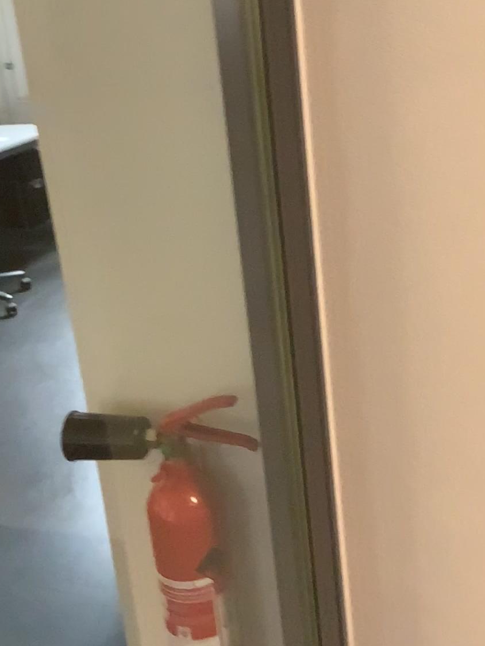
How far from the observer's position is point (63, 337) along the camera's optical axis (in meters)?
2.43

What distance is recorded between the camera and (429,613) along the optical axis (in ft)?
4.31

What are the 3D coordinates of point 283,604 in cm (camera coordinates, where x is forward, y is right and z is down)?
(129, 6, 39)

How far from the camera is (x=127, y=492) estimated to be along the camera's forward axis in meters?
1.39

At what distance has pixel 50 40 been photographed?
1.17 meters

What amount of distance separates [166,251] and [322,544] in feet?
1.54

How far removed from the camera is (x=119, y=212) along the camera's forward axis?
122 centimetres

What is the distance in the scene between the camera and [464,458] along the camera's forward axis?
3.94 ft

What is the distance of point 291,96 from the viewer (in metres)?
1.06

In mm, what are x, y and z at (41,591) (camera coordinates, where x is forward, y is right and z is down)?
(2449, -523, 699)

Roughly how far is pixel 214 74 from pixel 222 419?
47 cm

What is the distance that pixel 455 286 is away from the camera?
1.12 m

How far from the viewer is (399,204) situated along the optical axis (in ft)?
3.61

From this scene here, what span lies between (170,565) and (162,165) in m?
0.57

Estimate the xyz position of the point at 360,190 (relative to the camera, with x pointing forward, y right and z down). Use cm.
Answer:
(111, 14, -16)

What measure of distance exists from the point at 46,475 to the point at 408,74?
6.53 ft
